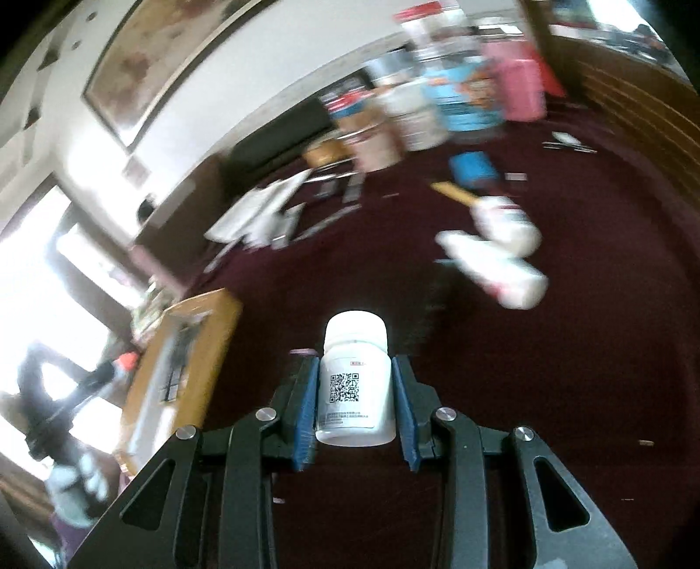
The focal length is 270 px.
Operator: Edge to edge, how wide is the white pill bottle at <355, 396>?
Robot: About 29 mm across.
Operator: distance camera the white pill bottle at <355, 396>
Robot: The depth is 97 mm.
